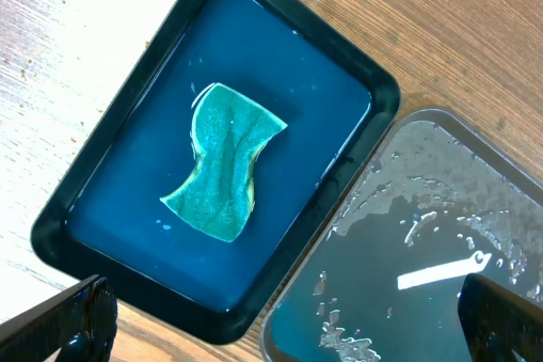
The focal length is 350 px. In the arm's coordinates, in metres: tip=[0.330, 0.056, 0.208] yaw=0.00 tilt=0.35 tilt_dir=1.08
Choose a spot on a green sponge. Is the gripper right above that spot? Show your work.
Green sponge: at (225, 160)
Where the gripper would land: (246, 178)
Error right in the picture ≈ -0.017 m
Error up in the picture ≈ 0.015 m
Picture right, in the arm's axes = (cos(yaw), sin(yaw)) = (cos(0.00), sin(0.00)) = (1.000, 0.000)
Picture up, in the arm's axes = (-sin(yaw), cos(yaw)) = (0.000, 1.000)
Move = error right · picture right + error up · picture up = -0.017 · (1.000, 0.000) + 0.015 · (0.000, 1.000) = (-0.017, 0.015) m
New position = tip + move = (0.330, 0.056) + (-0.017, 0.015) = (0.313, 0.071) m
Length of the move = √((-0.017)² + 0.015²) = 0.023 m
Lined up (within 0.02 m)? 0.023 ≥ 0.02, so no
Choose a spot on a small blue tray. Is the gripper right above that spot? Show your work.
Small blue tray: at (85, 244)
Where the gripper would land: (246, 178)
Error right in the picture ≈ -0.136 m
Error up in the picture ≈ -0.058 m
Picture right, in the arm's axes = (cos(yaw), sin(yaw)) = (cos(0.00), sin(0.00)) = (1.000, 0.000)
Picture up, in the arm's axes = (-sin(yaw), cos(yaw)) = (0.000, 1.000)
Move = error right · picture right + error up · picture up = -0.136 · (1.000, 0.000) + (-0.058) · (0.000, 1.000) = (-0.136, -0.058) m
New position = tip + move = (0.330, 0.056) + (-0.136, -0.058) = (0.194, -0.002) m
Length of the move = √((-0.136)² + (-0.058)²) = 0.148 m
Lined up (within 0.02 m)? 0.148 ≥ 0.02, so no
